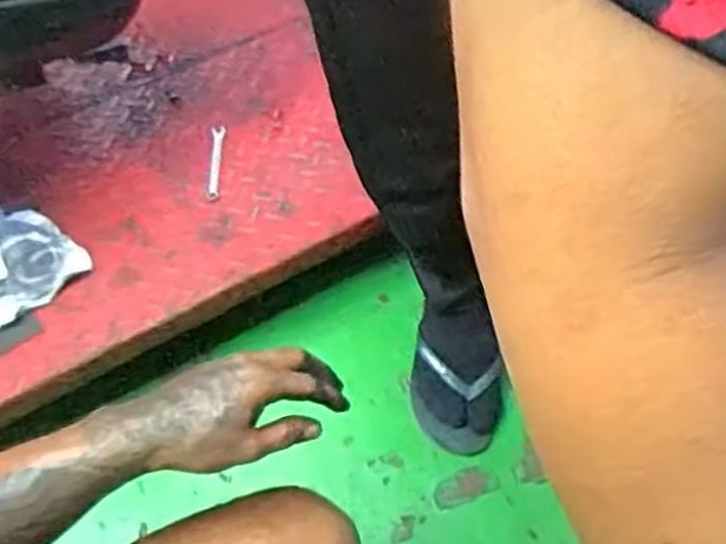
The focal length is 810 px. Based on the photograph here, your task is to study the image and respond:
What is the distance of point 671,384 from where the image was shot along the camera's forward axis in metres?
0.21

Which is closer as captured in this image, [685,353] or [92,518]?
[685,353]

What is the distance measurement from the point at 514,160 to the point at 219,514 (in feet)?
1.68

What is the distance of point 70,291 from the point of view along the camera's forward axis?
913 mm

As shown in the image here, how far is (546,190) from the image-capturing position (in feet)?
0.65

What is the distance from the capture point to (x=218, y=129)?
1039 mm

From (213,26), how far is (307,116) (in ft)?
0.90

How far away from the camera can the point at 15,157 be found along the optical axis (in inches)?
40.43

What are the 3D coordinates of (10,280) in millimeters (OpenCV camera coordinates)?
(-384, 9, 890)

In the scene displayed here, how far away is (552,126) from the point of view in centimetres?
18.8

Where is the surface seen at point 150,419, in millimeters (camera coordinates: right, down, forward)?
(-145, 100, 556)

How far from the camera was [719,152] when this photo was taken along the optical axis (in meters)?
0.18

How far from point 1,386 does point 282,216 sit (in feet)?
1.16

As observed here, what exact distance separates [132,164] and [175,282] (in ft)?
0.64

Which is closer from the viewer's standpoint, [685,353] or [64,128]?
[685,353]

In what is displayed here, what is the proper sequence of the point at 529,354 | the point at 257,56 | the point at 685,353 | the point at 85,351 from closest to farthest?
the point at 685,353 < the point at 529,354 < the point at 85,351 < the point at 257,56

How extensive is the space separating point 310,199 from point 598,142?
2.685ft

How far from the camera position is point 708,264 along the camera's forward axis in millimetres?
203

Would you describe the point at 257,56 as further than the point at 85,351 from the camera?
Yes

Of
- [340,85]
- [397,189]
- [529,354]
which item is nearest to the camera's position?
[529,354]

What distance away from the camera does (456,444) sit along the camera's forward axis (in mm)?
954

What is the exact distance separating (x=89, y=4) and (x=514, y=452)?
653mm

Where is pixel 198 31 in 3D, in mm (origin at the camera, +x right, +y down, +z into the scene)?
(-249, -365, 1221)
